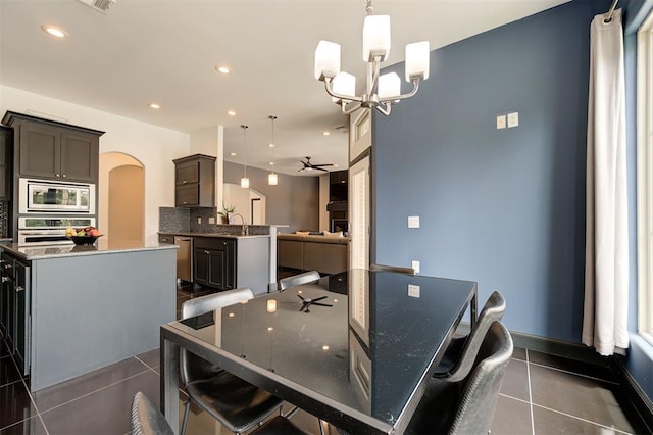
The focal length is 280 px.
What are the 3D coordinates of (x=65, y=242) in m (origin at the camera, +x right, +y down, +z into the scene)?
(-3.05, 0.29, 3.33)

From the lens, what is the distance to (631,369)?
1.84 metres

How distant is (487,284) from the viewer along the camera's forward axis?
2641 millimetres

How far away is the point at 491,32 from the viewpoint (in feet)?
8.64

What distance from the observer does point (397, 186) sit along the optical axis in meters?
3.18

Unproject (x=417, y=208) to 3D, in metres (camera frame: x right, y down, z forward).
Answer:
(0.97, -0.09, 3.03)

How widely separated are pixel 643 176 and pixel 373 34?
2.03 metres

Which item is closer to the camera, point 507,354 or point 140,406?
point 140,406

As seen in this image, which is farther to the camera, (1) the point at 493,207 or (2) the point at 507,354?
(1) the point at 493,207

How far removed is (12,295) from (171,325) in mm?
2171

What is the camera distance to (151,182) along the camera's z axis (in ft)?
17.0

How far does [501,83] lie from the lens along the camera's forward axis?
8.50 ft

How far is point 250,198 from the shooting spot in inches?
410

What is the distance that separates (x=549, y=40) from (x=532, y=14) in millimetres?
278

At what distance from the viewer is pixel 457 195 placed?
279cm

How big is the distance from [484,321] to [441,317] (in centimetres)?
17

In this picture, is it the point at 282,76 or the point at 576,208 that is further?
the point at 282,76

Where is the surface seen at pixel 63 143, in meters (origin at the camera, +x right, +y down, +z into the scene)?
(-3.44, -0.97, 3.73)

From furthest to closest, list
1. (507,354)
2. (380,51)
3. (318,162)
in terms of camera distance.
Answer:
(318,162)
(380,51)
(507,354)

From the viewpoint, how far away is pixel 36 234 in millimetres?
3529

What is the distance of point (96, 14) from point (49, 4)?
0.31 metres

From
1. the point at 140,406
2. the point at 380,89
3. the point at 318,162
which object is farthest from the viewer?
the point at 318,162

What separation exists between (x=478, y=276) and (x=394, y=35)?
7.85 ft
